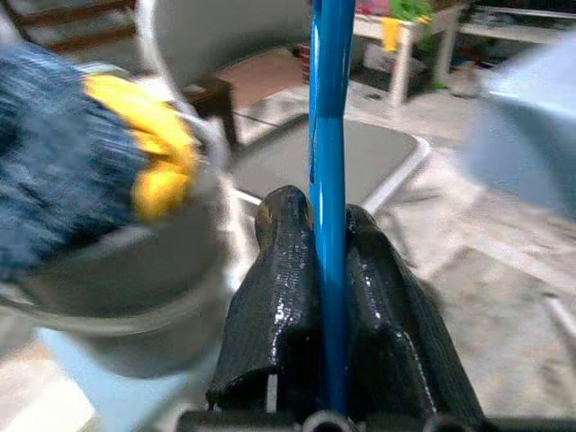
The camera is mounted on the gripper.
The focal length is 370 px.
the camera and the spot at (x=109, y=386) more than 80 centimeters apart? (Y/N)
N.
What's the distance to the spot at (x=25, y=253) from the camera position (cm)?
Estimated at 30.2 centimeters.
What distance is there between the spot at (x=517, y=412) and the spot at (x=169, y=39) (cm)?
Looks like 100.7 centimeters.
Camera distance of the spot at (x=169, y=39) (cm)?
It's about 62.8 centimeters away.
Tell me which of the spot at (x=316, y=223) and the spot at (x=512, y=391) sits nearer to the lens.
Looks like the spot at (x=316, y=223).
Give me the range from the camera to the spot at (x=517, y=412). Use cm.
The camera is 76.8 centimeters from the spot at (x=517, y=412).
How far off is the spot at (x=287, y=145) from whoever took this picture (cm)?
Roughly 84.1 centimeters from the viewpoint.
